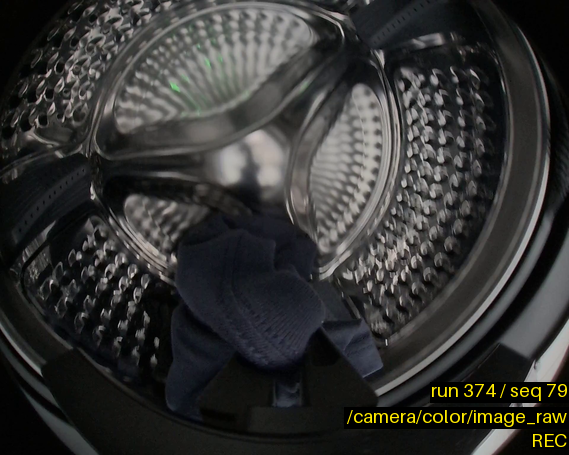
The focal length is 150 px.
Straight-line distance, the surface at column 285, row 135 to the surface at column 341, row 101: 3.8 in.
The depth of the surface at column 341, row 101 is 6.3 in.
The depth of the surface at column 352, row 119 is 7.6 in.
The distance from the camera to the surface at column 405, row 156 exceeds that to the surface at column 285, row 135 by 2.3 in.
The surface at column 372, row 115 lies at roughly 7.9 in from the camera.
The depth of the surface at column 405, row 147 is 8.2 in.
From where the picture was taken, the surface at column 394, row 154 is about 9.0 in away.
